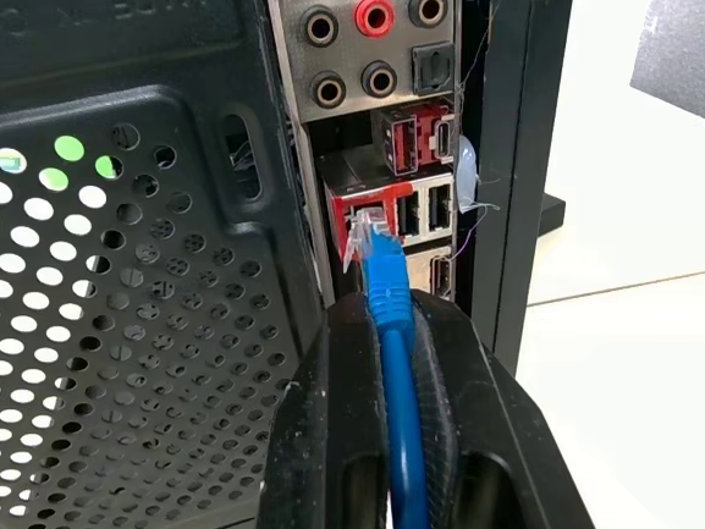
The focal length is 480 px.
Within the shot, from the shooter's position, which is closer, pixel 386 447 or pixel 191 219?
pixel 386 447

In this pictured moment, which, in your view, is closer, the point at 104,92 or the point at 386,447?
the point at 386,447

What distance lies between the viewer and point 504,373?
0.224 ft

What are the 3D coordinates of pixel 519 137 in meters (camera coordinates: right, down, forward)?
(0.049, -0.037, 0.141)

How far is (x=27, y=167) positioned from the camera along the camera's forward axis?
95mm

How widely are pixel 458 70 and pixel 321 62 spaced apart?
35 mm

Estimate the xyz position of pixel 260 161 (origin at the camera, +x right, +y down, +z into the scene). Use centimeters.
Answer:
(-2.2, -2.5, 11.5)

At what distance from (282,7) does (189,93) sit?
1.05 inches

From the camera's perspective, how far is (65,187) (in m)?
0.100

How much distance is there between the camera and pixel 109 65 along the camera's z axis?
9.0 cm

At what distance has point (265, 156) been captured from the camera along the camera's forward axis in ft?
0.377

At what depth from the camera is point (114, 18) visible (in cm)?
8.6

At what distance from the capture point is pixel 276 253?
0.127 meters

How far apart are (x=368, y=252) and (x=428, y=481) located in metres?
0.057

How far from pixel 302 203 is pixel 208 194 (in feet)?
0.087

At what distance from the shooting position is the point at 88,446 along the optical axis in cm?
14.2

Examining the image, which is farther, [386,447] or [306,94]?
[306,94]

